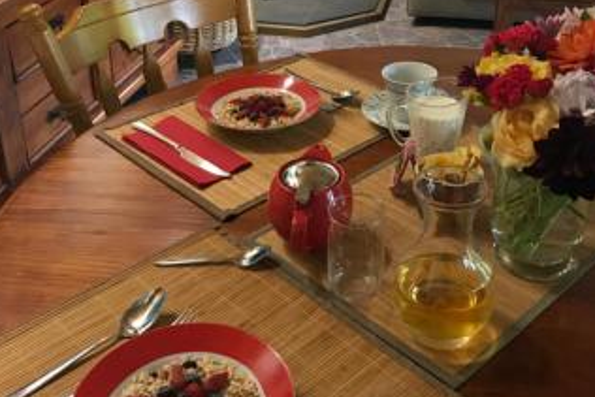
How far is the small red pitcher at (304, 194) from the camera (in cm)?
96.8
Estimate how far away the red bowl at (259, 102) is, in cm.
136.2
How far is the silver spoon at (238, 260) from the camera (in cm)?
95.2
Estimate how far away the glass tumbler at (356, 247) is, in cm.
92.9
